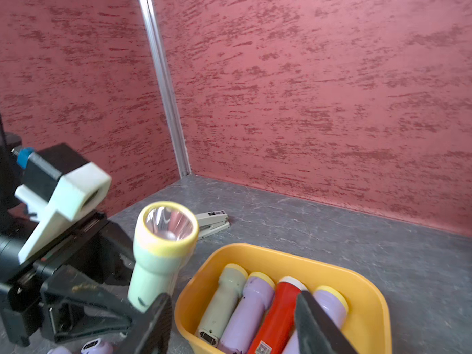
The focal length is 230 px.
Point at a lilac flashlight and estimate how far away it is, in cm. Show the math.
Location: (242, 327)
Opposite edges: (235, 309), (260, 321)
Apparent size = √((260 - 235)² + (321 - 309)²) = 28 px
Actual size ≈ 3.6 cm
Depth = focal length · actual size / apparent size = 230 · 3.6 / 28 = 29.6 cm
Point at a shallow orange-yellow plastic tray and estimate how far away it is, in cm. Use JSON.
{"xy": [366, 329], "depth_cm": 29.3}
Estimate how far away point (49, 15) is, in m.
0.577
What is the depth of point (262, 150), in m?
0.678
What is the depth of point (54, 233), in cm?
18.7
